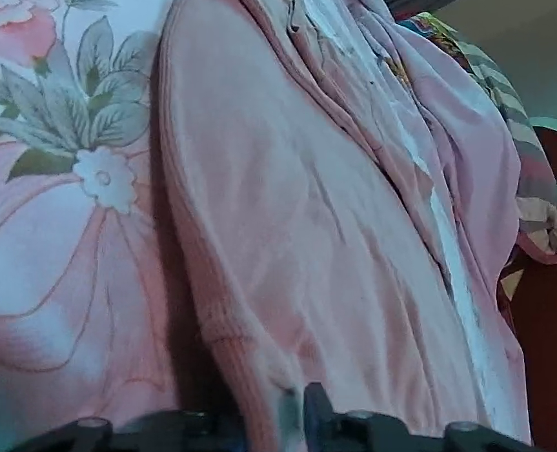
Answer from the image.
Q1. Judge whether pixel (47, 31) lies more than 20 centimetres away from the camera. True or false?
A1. False

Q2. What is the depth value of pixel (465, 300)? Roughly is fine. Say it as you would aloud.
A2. Seventy centimetres

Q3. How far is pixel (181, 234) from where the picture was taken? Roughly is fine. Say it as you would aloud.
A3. Fourteen centimetres

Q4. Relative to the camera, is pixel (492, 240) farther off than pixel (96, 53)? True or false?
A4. True

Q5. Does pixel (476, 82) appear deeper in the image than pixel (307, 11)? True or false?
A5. True

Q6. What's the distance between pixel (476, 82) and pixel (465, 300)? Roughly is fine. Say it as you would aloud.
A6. Fifty-three centimetres

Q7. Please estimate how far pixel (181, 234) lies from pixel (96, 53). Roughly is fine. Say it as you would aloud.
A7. Seven centimetres

